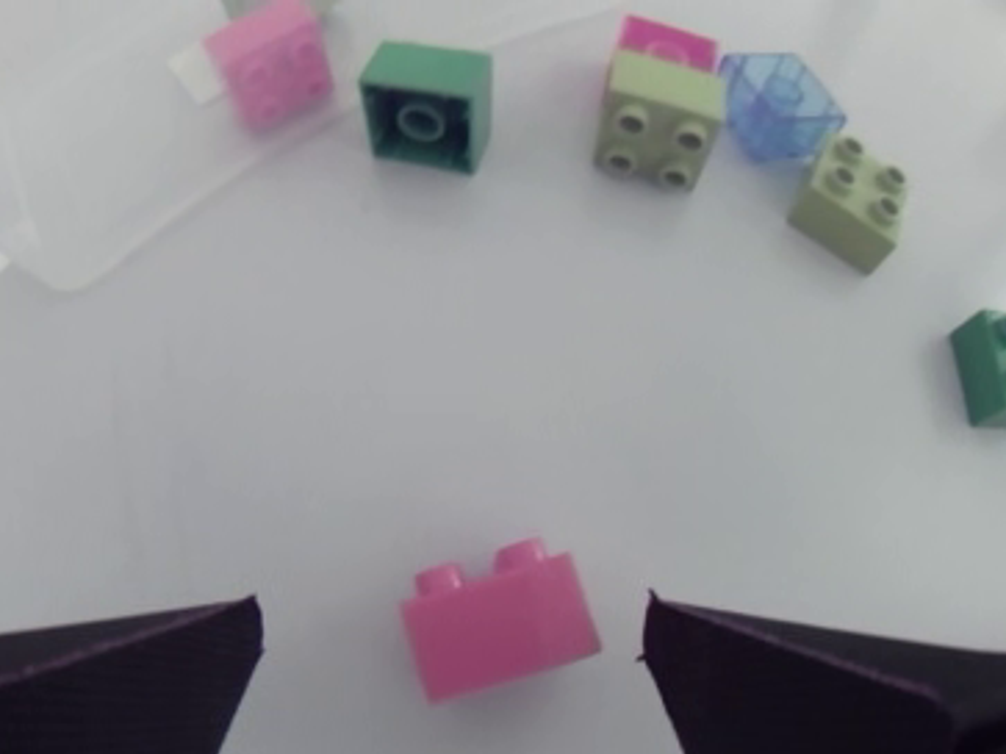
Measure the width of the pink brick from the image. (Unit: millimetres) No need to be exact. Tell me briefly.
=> The width of the pink brick is 19 millimeters.
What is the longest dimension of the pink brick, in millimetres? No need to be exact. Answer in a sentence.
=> The longest measurement of the pink brick is around 32 millimeters.
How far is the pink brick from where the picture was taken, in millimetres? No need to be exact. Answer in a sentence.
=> Relative to the camera, the pink brick sits at a depth of 105 millimeters.
